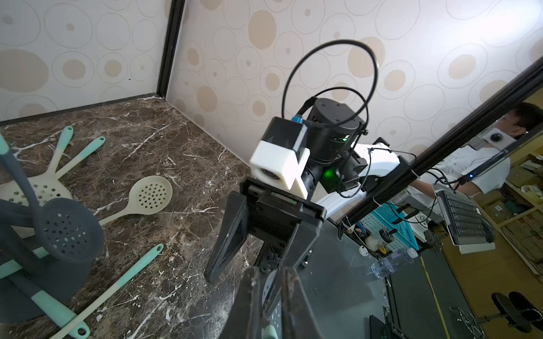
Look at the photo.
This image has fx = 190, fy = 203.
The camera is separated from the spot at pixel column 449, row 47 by 51.7 centimetres.
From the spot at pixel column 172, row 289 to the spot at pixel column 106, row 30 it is 71.6 centimetres.
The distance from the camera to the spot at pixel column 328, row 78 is 65.0 centimetres.
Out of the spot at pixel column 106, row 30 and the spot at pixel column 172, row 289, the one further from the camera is the spot at pixel column 106, row 30.
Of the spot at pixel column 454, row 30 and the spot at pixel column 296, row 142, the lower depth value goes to the spot at pixel column 296, row 142.
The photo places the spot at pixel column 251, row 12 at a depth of 64.2 centimetres.
